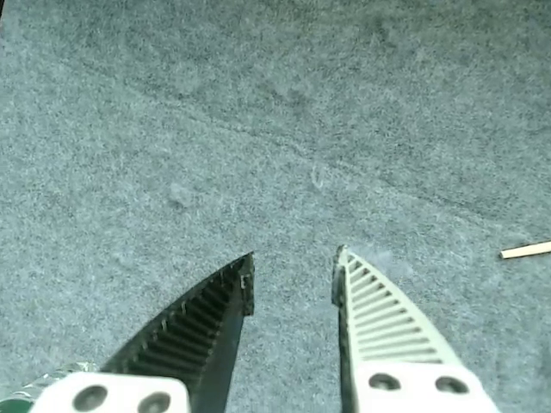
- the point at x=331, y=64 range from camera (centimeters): 24.9
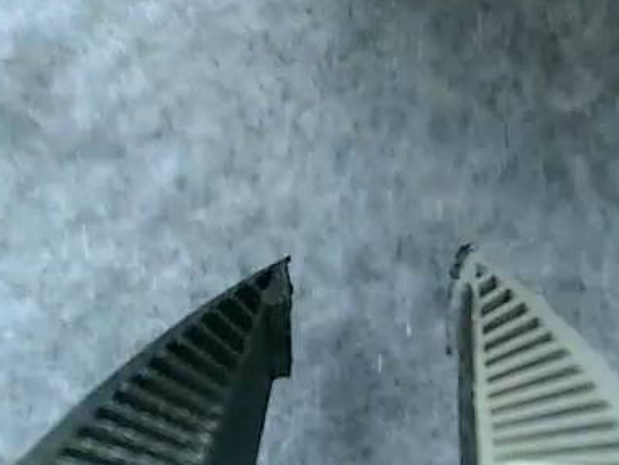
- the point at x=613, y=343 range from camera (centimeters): 12.7
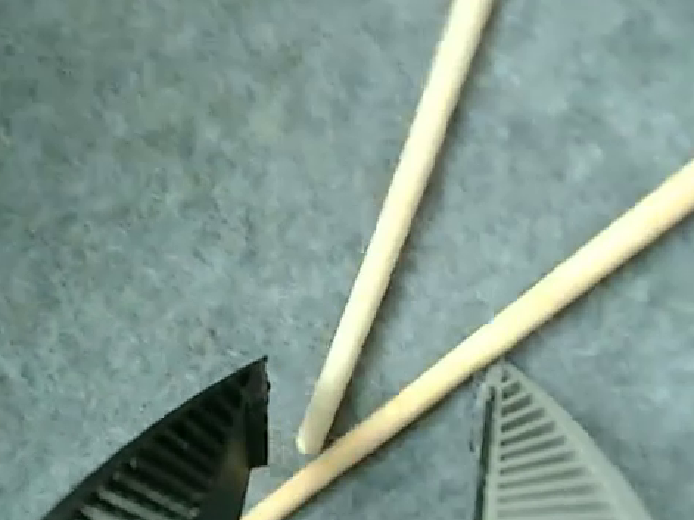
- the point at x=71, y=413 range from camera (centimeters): 14.6
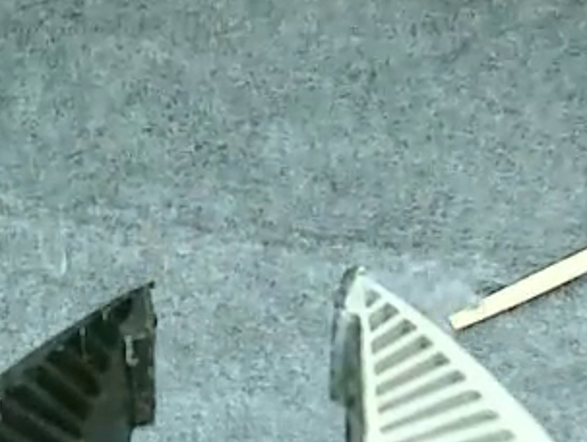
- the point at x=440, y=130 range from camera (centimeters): 25.1
